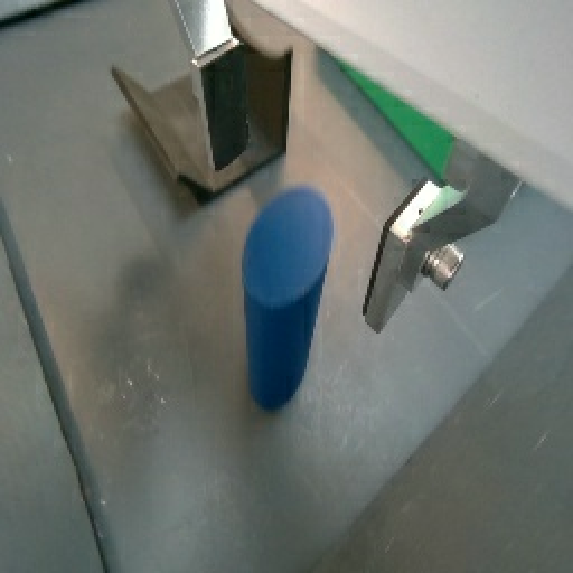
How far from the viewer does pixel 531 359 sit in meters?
0.221

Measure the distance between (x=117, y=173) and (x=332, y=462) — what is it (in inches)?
9.76

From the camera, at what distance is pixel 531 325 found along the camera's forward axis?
0.244m

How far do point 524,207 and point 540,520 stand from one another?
228mm

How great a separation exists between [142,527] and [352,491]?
12.1 centimetres

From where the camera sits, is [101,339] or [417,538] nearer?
[417,538]

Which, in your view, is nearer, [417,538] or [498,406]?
[417,538]

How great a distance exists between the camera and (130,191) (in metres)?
0.293

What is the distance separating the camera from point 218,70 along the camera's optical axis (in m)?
0.127

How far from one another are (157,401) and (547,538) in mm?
206

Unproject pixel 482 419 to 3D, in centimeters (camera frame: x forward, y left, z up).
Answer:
(20.3, -11.9, -5.9)

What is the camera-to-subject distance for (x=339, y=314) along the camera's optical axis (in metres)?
0.255

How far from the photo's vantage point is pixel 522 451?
17.7 centimetres

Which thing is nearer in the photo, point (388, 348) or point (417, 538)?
point (417, 538)

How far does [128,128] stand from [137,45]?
4.07 inches

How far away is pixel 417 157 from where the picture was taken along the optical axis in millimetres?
326

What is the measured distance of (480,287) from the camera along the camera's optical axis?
0.270 meters

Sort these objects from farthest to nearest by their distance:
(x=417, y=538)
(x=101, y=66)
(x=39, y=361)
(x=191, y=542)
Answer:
(x=101, y=66) → (x=39, y=361) → (x=191, y=542) → (x=417, y=538)

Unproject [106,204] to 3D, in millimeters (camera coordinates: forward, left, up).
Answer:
(286, 143, 51)

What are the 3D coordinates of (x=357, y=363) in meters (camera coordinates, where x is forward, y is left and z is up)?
(0.239, -0.053, -0.040)

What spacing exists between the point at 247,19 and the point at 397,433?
378mm

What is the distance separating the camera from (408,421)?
0.736 ft

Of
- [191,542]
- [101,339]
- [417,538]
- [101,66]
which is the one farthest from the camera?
[101,66]
